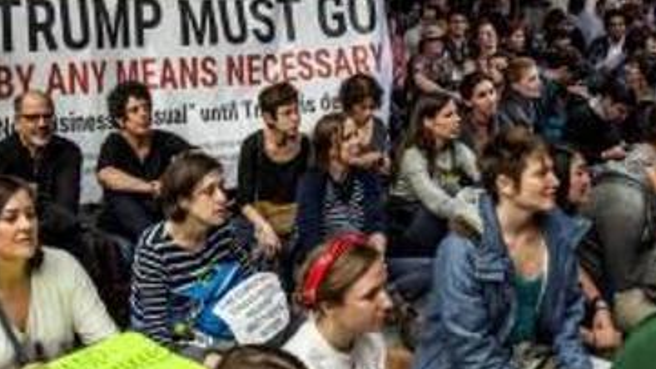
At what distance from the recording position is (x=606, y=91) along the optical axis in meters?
8.10

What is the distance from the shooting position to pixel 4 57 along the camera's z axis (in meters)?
5.58

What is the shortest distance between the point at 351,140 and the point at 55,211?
170 centimetres

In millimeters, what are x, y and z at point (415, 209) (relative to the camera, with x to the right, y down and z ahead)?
(519, 158, 5893)

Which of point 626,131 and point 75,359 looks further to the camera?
point 626,131

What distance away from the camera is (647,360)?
2.89m

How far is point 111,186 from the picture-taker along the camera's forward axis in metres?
5.22

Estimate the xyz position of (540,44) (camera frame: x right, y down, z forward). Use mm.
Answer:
(2451, -1625, 11529)

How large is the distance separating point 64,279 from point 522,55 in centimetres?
658

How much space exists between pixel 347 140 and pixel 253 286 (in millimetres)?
1554

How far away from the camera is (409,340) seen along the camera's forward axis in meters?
4.97

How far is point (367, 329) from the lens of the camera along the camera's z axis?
10.7 feet

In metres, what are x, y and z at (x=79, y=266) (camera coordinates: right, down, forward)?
(-0.96, 0.31, 3.59)

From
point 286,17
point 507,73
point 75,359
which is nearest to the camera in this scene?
point 75,359

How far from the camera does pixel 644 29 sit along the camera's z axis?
11583 mm

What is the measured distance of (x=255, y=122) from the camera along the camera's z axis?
638cm

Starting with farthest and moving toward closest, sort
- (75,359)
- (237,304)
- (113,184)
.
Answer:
1. (113,184)
2. (237,304)
3. (75,359)

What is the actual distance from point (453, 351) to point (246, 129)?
2835 millimetres

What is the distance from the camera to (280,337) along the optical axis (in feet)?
11.7

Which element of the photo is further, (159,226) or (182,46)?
(182,46)

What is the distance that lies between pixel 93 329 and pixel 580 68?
284 inches

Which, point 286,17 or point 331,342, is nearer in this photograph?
point 331,342

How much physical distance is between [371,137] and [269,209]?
30.9 inches
